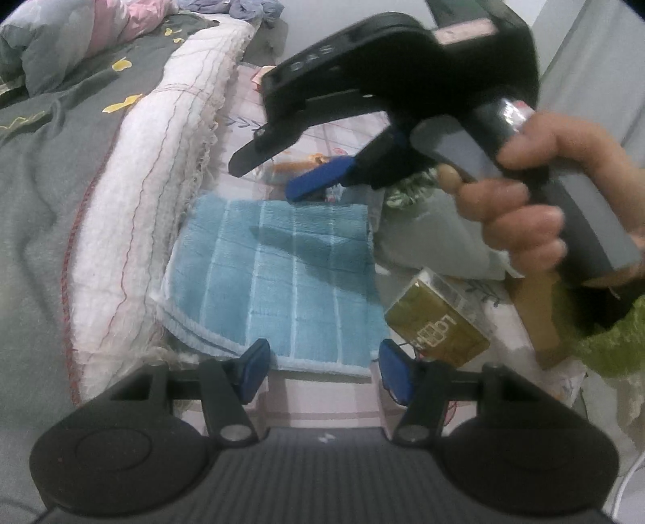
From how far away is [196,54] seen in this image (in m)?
0.358

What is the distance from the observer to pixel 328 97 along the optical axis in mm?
126

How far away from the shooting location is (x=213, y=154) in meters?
0.285

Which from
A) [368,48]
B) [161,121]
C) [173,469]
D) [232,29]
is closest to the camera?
[173,469]

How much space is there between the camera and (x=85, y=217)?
4.73 inches

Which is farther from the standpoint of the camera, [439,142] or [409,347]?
[409,347]

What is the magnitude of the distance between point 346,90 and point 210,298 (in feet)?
0.457

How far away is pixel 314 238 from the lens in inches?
9.49

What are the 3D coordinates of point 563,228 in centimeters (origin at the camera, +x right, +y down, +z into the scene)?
(10.2, -2.0, 10.0)

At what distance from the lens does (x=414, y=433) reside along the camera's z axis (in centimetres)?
6.0

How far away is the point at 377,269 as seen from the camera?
27.3 centimetres

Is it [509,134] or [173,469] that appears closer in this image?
[173,469]

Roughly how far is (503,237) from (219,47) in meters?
0.589

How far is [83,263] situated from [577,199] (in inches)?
9.14

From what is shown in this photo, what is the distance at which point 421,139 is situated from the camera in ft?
0.466

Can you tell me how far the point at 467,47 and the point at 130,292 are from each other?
19.7cm

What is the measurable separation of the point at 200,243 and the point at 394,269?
0.177 meters

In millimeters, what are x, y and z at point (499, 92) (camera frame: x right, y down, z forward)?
(86, -92, 112)

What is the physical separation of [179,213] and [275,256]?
0.257 ft

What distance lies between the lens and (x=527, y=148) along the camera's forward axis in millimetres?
95

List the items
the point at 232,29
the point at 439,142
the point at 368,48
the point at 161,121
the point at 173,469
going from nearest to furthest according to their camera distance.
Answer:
the point at 173,469 < the point at 368,48 < the point at 439,142 < the point at 161,121 < the point at 232,29

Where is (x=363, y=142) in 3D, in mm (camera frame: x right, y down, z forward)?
(56, -219, 458)
